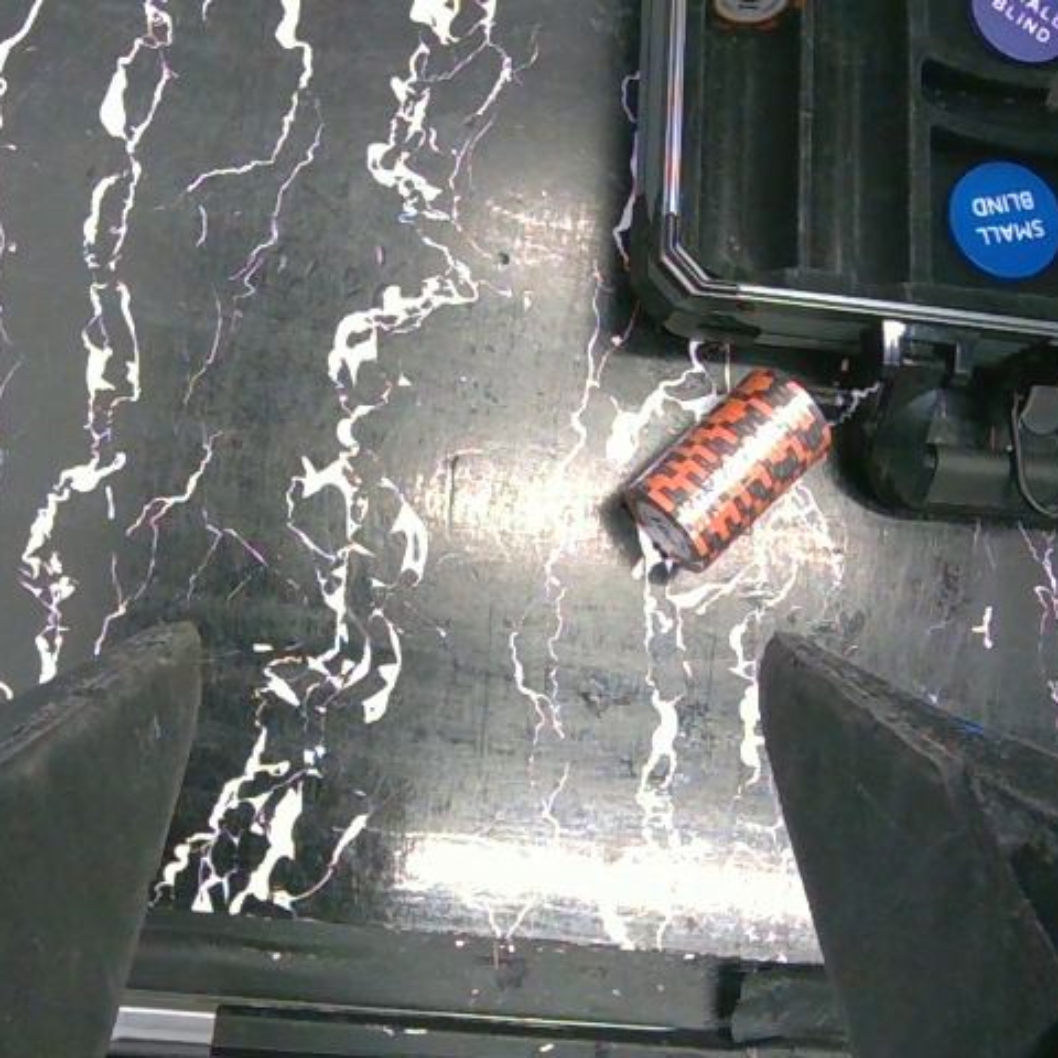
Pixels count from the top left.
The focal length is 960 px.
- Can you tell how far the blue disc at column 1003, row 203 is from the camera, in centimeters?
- 37.8 centimeters
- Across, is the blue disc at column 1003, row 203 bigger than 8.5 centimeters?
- no
